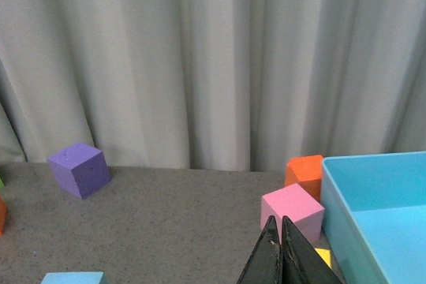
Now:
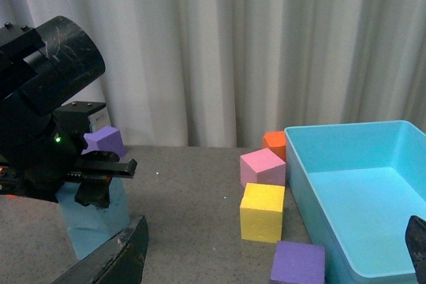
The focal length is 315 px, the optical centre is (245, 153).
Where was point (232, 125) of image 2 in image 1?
[245, 144]
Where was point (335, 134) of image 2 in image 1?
[385, 165]
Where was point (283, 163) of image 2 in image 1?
[321, 209]
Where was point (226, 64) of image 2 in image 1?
[241, 69]
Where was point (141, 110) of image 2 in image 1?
[131, 125]
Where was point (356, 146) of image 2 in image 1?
[408, 179]
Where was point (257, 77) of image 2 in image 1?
[279, 85]
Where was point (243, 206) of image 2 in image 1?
out of view
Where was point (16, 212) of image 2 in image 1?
out of view
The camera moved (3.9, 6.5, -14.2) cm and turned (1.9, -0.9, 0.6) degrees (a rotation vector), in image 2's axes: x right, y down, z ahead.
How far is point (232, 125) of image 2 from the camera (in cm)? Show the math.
Match in image 1: (245, 144)
Lens distortion: small
Without the rotation = (245, 144) rotated by (-1.9, 0.9, -0.6) degrees = (250, 154)
Shift in y = 154 - 125 = 29 px
Pixels from centre = 154 - 153 = 1 px
Depth = (focal length * move down - pixels from centre * move ahead) / shift = (315 * 6.5 - 1 * (-14.2)) / 29 = (2047.5 - (-14.2)) / 29 = 2061.7 / 29 = 71.1 cm
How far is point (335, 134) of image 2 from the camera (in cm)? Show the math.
Match in image 1: (385, 165)
Lens distortion: small
Without the rotation = (385, 165) rotated by (-1.9, 0.9, -0.6) degrees = (391, 174)
Shift in x = 391 - 335 = 56 px
Pixels from centre = 391 - 245 = 146 px
Depth = (focal length * move right - pixels from centre * move ahead) / shift = (315 * 3.9 - 146 * (-14.2)) / 56 = (1228.5 - (-2073.2)) / 56 = 3301.7 / 56 = 59.0 cm
